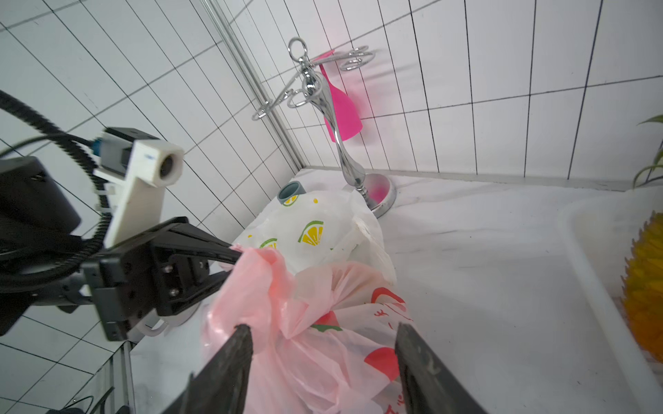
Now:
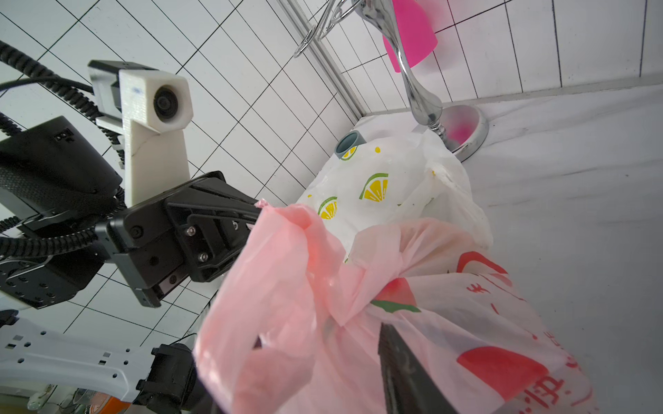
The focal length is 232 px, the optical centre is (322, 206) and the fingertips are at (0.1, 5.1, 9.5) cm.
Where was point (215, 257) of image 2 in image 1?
[185, 292]
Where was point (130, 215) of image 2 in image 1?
[125, 254]
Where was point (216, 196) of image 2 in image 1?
[195, 239]
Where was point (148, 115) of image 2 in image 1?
[154, 175]
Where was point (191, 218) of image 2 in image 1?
[173, 258]
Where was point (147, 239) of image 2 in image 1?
[133, 274]
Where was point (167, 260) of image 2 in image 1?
[142, 294]
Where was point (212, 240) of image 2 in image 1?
[184, 277]
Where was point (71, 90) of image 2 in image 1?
[72, 143]
